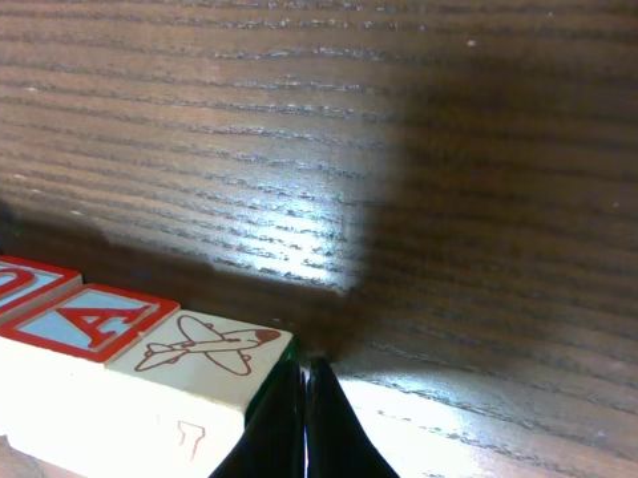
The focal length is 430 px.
Estimate how far from the lens the surface at column 508, row 29 is. No need to be exact. Say it as you would aloud.

seven centimetres

What distance is the surface at column 576, row 51 from the camera at? No need to be exact. Say it as you would aloud.

seven centimetres

Compute the depth of the surface at column 516, row 138 in camera coordinates. No need to be exact. Say it as you would aloud.

eight centimetres

Does the surface at column 265, row 171 fall at a range of less than 16 centimetres from the camera? (Y/N)

Y

